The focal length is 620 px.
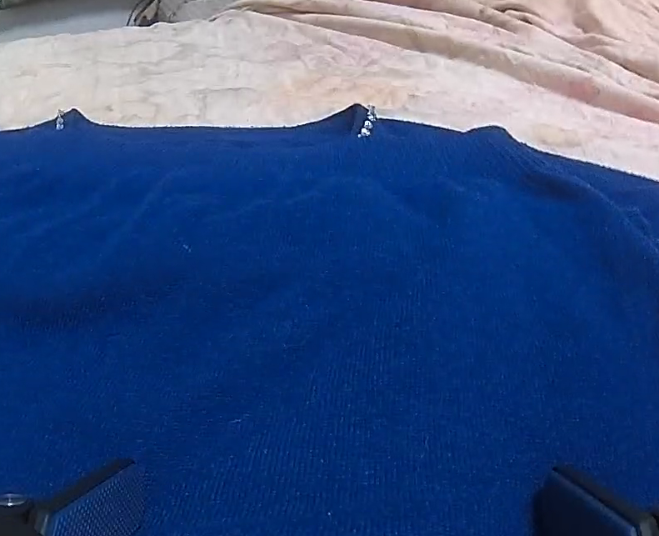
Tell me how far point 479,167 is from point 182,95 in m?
0.230

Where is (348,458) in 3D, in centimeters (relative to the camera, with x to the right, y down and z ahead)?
(0.4, 4.6, 14.5)

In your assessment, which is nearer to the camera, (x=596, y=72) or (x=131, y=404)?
(x=131, y=404)

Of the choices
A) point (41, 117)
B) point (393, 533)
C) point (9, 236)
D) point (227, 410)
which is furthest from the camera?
point (41, 117)

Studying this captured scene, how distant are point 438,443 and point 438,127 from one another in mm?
231

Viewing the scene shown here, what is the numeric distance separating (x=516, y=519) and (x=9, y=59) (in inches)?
25.17

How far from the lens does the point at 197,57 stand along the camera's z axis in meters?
0.515

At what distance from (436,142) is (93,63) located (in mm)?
358

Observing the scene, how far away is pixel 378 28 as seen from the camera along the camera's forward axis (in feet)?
1.812

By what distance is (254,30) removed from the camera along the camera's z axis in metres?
0.612

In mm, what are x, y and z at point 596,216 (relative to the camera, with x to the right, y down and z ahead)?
(104, -22, 228)

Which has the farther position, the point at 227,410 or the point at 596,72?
the point at 596,72

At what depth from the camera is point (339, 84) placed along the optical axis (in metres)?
0.414

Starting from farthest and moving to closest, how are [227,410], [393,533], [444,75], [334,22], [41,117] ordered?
1. [334,22]
2. [444,75]
3. [41,117]
4. [227,410]
5. [393,533]

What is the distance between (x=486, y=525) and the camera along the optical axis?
12.9 cm

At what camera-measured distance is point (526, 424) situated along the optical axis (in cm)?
15.2

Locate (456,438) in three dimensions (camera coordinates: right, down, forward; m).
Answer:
(0.032, 0.043, 0.149)

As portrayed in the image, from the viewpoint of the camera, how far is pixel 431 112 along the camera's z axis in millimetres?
377

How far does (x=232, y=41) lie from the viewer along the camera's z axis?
1.897 ft

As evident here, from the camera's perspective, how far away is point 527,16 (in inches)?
23.50

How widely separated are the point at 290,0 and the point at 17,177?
0.497m

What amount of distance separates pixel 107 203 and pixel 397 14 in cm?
42.2
